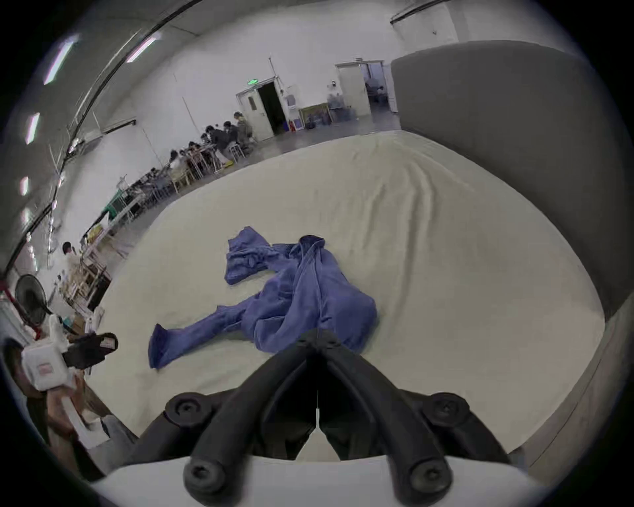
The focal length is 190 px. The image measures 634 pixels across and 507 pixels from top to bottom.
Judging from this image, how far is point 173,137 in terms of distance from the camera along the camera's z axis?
16.840 feet

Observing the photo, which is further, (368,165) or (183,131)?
(183,131)

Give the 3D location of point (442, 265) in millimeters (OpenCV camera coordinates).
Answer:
(224, 21, 287)

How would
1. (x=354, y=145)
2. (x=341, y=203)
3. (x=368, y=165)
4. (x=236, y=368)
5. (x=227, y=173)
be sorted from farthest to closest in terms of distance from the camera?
(x=227, y=173) → (x=354, y=145) → (x=368, y=165) → (x=341, y=203) → (x=236, y=368)

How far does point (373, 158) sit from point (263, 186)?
0.483 meters

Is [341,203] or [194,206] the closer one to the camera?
[341,203]

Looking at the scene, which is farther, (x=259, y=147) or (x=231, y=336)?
(x=259, y=147)

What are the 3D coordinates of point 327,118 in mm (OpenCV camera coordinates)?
(354, -4441, 5137)

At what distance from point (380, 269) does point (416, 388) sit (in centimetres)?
20.4

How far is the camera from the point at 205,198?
934 millimetres

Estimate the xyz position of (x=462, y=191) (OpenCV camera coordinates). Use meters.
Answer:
(0.415, -0.178, 0.412)

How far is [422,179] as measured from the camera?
0.496 m

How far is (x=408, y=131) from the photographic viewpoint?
3.101ft

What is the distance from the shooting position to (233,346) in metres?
0.280

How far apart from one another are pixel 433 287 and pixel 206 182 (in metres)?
4.872

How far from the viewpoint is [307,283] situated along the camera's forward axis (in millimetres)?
293

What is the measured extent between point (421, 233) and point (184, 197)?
62.36 inches

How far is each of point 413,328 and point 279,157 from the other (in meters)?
1.171

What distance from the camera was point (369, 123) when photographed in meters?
4.190

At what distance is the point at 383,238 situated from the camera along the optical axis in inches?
14.61

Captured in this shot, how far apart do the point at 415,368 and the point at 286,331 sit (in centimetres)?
17.7

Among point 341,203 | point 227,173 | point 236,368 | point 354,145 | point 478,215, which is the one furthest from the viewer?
point 227,173

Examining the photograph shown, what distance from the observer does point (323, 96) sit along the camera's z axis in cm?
501.5
